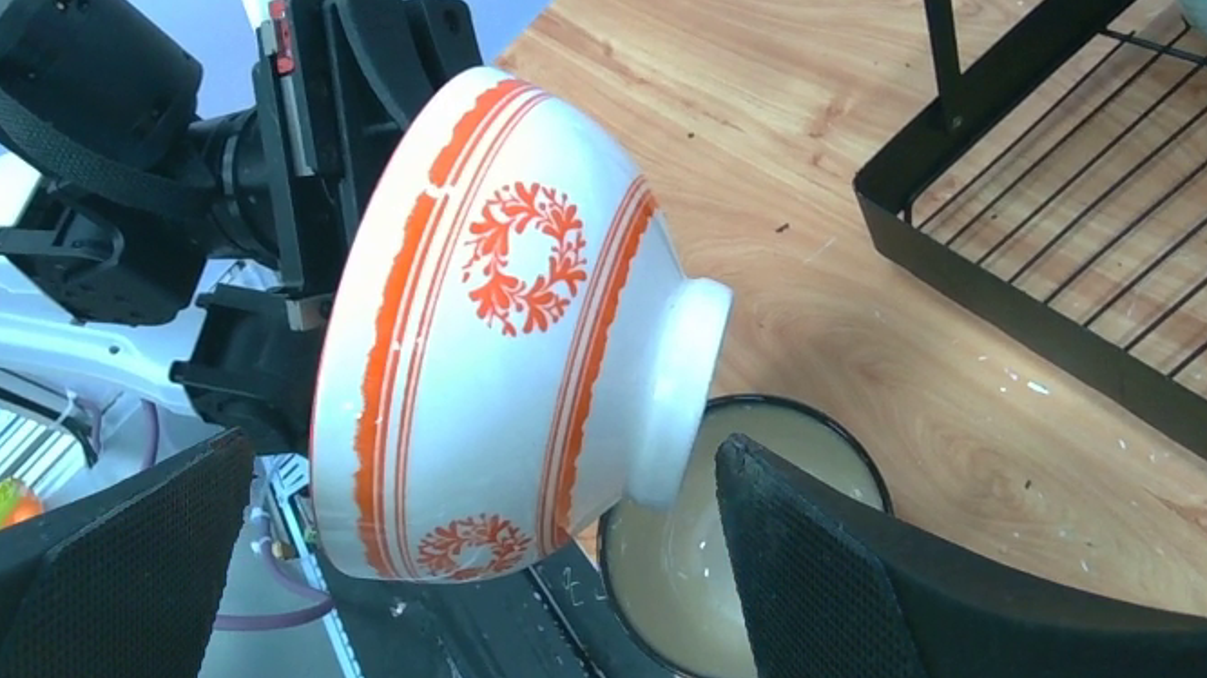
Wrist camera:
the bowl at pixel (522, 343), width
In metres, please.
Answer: 0.067m
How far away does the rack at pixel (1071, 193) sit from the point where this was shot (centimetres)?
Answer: 37.7cm
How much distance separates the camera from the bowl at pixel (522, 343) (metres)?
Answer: 0.125m
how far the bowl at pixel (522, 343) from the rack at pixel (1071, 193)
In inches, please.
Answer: 14.9in
